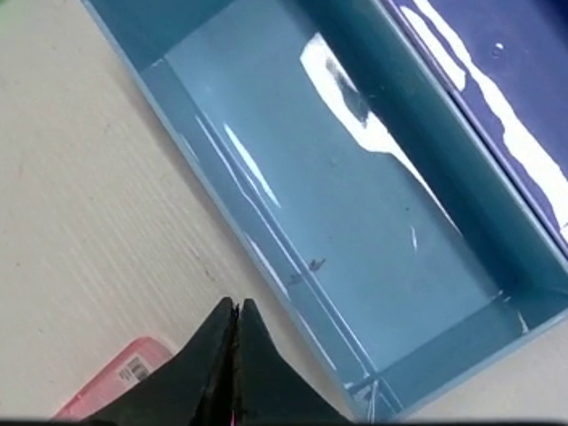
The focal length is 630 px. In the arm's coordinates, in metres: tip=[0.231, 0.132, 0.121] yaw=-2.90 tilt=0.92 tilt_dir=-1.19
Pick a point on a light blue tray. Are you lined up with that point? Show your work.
Light blue tray: pixel (404, 254)
Going straight down, the gripper lands at: (291, 291)
Offset right in the picture ≈ 0.044 m
Offset up in the picture ≈ 0.014 m
Picture right, in the arm's axes = (cos(yaw), sin(yaw)) = (cos(-2.90), sin(-2.90)) = (-0.971, -0.239)
Picture up, in the arm's axes = (-sin(yaw), cos(yaw)) = (0.239, -0.971)
Move = offset right · picture right + offset up · picture up = 0.044 · (-0.971, -0.239) + 0.014 · (0.239, -0.971) = (-0.039, -0.024) m
New position = tip + move = (0.231, 0.132) + (-0.039, -0.024) = (0.192, 0.108) m
Distance to move = √((-0.039)² + (-0.024)²) = 0.046 m
Lined up (within 0.02 m)? 0.046 ≥ 0.02, so no
